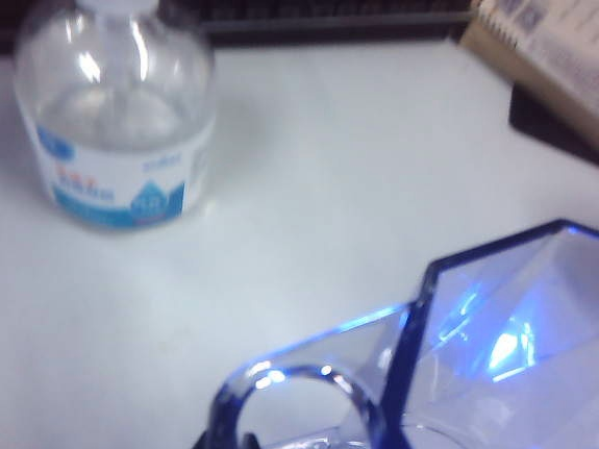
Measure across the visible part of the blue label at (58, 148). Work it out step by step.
Actual span ≈ 1.7 cm
Opposite edges: (38, 134), (72, 157)
Span in pixels = √((72 - 38)² + (157 - 134)²) = 41 px
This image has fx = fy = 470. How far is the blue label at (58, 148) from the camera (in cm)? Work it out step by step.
Distance = focal length × actual span / span in pixels = 470 × 1.7 / 41 = 19.5 cm
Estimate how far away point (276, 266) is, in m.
0.26
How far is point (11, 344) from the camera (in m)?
0.21
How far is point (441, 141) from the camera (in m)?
0.34
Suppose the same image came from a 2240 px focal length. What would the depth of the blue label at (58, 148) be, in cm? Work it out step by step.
Distance = focal length × actual span / span in pixels = 2240 × 1.7 / 41 = 92.9 cm
